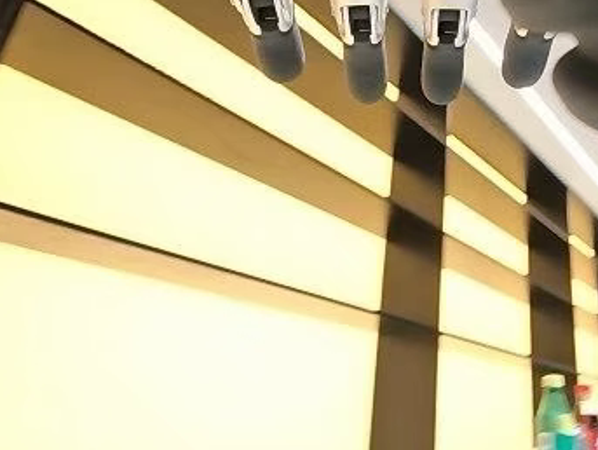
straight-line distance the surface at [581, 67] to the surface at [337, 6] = 3.8 inches
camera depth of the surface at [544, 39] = 5.3 inches
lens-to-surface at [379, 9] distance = 5.6 inches
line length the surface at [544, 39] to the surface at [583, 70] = 3.5 inches
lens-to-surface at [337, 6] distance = 5.6 inches
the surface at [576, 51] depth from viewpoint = 2.3 inches
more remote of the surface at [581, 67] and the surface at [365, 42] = The surface at [365, 42]
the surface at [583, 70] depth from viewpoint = 2.3 inches
